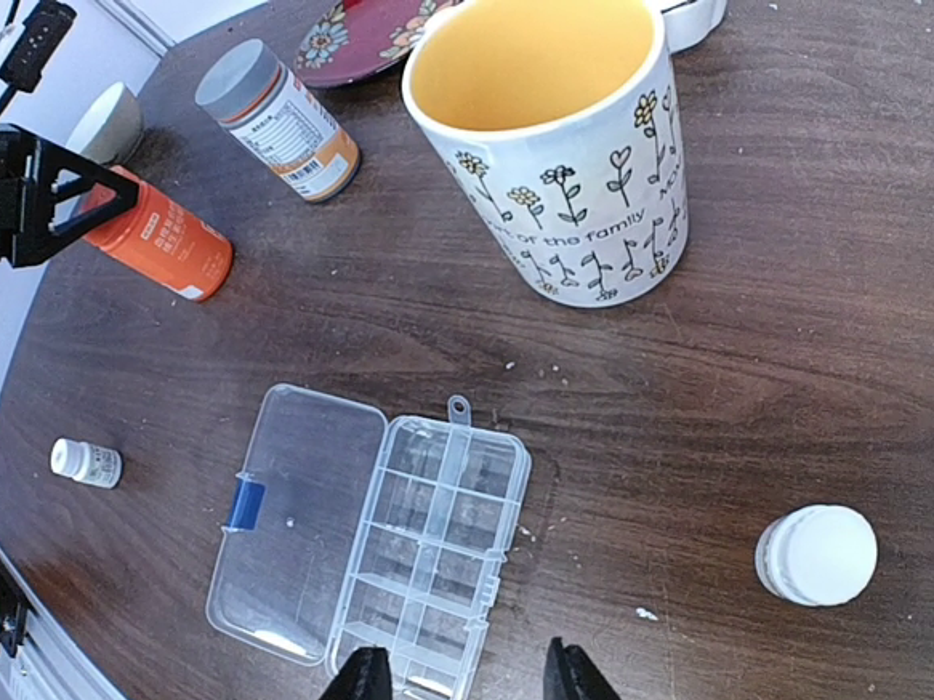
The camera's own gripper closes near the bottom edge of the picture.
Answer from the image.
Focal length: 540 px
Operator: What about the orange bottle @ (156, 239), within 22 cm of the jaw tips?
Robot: No
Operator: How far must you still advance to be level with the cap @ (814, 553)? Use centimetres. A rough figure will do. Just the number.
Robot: 3
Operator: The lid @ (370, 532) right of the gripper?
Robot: No
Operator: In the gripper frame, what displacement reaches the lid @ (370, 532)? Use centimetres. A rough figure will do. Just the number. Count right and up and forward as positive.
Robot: (-4, -8, +14)
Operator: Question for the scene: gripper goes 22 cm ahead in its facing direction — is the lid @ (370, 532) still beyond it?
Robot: No
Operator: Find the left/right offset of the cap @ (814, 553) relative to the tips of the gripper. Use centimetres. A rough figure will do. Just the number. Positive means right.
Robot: +10
